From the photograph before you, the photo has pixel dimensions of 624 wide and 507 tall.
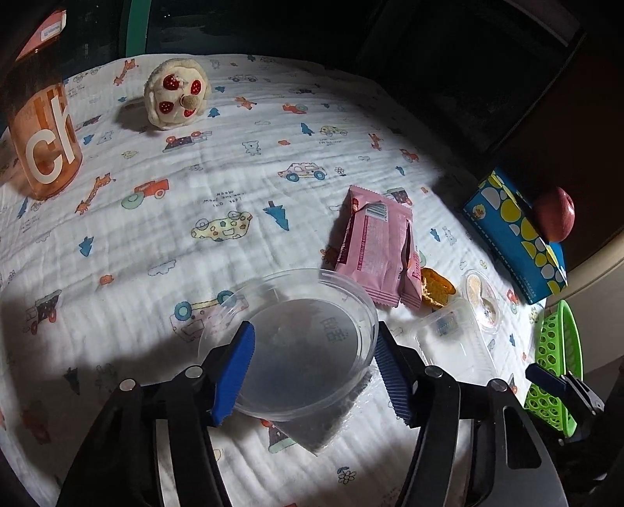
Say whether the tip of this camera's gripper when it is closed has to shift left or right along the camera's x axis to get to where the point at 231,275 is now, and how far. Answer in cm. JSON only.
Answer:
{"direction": "left", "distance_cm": 5.6}

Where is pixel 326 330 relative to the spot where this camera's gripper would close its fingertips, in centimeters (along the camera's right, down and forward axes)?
(0.8, 0.0, -0.6)

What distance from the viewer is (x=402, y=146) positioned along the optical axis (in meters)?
0.359

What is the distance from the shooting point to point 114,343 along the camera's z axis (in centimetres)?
11.0

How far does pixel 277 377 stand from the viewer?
11.0 cm

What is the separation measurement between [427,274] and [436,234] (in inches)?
3.59

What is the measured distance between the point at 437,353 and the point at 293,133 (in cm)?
29.3

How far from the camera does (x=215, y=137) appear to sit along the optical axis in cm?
22.5

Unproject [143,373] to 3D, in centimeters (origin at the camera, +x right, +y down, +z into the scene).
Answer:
(-10.4, 6.7, 11.0)

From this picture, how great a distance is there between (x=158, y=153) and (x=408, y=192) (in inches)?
11.90

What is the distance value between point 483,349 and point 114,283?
348 mm

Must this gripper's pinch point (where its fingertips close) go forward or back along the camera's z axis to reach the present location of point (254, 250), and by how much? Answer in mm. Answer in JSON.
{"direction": "forward", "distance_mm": 47}

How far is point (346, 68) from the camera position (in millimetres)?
505

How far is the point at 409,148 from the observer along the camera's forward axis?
368 millimetres

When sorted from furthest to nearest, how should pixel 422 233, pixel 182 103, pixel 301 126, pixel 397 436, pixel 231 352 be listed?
1. pixel 301 126
2. pixel 422 233
3. pixel 182 103
4. pixel 397 436
5. pixel 231 352

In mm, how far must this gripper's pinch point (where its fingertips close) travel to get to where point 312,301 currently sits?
16

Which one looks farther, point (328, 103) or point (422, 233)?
point (328, 103)

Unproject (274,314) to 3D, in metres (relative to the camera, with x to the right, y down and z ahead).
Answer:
(-0.021, 0.028, 0.135)

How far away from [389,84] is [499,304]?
0.661 m

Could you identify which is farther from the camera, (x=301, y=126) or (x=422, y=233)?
(x=301, y=126)

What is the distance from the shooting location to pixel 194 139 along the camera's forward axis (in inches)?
8.43

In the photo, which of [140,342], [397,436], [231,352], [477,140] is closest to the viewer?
[231,352]

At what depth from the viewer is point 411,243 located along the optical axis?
0.206m

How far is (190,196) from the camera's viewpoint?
18.0 cm

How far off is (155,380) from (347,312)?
12.6cm

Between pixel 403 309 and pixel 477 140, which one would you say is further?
pixel 477 140

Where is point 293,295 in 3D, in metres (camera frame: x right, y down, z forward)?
(-0.011, 0.018, 0.148)
